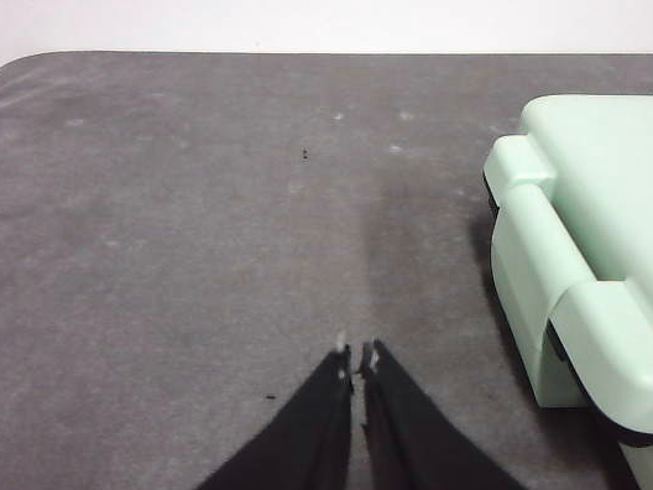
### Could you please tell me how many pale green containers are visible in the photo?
One container

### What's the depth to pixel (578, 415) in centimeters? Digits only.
24.7

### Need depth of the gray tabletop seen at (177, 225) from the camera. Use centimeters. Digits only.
37.7

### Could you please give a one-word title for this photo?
Tabletop

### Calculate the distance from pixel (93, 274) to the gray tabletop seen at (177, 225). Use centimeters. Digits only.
6.2

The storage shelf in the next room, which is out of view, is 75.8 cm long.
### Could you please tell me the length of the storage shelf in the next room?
75.8 cm

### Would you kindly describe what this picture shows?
A dark gripper reaches over a mottled grey surface, with a pale mint-green container partly visible on the right and a white background at the top.

